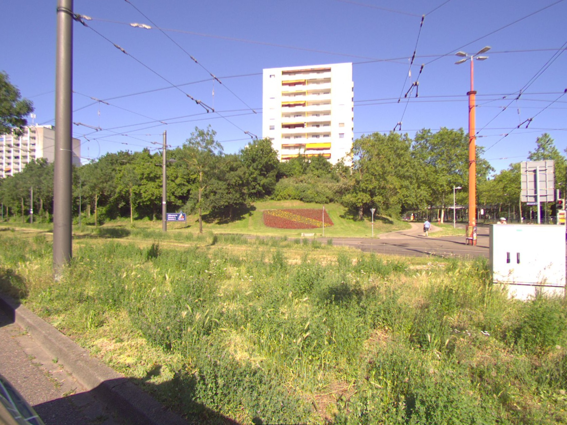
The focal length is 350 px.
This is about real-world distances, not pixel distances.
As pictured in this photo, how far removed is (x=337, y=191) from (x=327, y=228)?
1192cm

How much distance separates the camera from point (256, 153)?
52267 millimetres

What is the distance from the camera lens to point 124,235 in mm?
24501

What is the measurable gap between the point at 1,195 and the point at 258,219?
5068 cm

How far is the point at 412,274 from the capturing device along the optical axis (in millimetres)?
9259

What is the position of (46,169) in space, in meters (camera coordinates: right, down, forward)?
(-35.07, -6.14, 52.33)

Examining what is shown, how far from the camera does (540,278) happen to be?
636cm

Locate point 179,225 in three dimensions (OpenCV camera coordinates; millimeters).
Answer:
(-15139, 1785, 51246)

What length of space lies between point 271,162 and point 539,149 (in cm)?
4167

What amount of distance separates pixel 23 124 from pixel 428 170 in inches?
2688

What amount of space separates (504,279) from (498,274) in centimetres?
12

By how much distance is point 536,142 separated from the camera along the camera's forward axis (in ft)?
178

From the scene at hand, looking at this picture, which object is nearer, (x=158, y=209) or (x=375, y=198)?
(x=375, y=198)

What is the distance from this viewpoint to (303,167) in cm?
6322

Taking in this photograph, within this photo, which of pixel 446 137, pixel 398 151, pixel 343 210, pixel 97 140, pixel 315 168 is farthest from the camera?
pixel 398 151

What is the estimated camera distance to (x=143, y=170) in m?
53.1

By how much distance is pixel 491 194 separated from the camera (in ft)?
254

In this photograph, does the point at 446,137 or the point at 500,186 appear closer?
the point at 446,137

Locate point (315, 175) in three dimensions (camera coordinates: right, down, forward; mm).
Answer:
(5360, -5914, 58697)

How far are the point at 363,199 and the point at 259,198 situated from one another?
676 inches

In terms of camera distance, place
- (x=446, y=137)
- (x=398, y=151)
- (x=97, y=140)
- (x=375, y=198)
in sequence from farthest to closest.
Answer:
(x=398, y=151), (x=446, y=137), (x=375, y=198), (x=97, y=140)

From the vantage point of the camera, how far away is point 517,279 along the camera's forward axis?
655 centimetres

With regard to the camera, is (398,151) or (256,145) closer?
(256,145)
